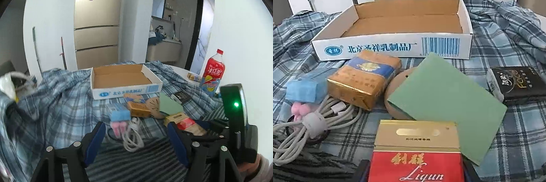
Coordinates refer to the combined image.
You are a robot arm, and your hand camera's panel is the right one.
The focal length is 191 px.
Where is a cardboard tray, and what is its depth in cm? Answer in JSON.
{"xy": [393, 47], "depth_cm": 24.7}
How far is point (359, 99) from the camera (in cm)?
17.9
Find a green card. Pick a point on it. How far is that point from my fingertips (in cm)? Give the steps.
Where the fingertips would meet: pixel (415, 167), depth ≈ 12.9 cm
Green card: pixel (448, 107), depth ≈ 16.2 cm
Ahead = object depth − fingertip depth = 16.2 − 12.9 = 3.3 cm
Right of the fingertips ≈ 2.9 cm
Down from the fingertips ≈ -4.3 cm
Distance = √(ahead² + right² + down²) = √(3.3² + 2.9² + (-4.3)²) = 6.1 cm
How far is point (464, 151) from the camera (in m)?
0.148
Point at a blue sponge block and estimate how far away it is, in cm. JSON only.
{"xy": [304, 91], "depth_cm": 16.9}
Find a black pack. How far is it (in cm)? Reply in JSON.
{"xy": [519, 85], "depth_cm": 17.8}
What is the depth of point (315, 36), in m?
0.259
